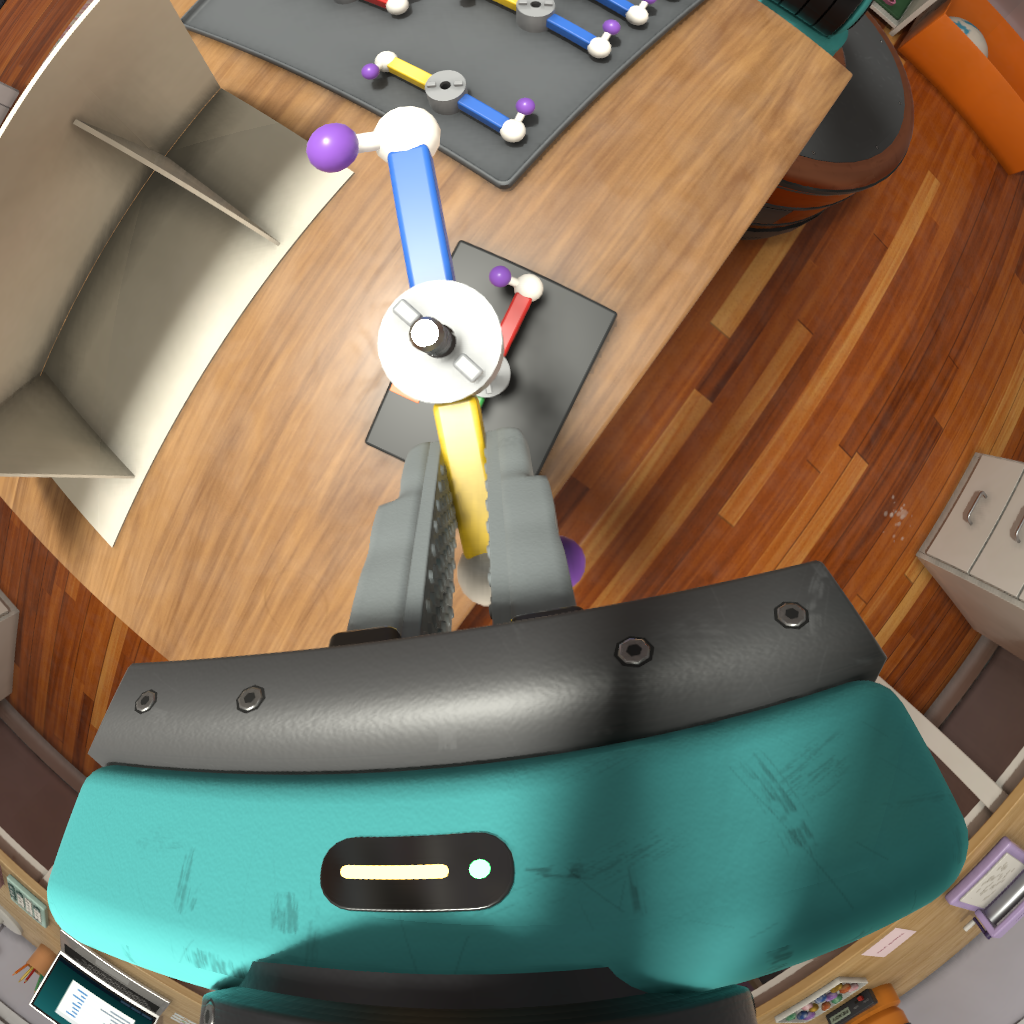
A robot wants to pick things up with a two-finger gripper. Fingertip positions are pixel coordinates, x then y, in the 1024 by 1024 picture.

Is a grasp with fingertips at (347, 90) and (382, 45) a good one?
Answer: No

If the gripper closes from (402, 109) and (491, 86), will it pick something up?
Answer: Yes

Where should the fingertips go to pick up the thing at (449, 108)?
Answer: [[431, 122], [467, 75]]

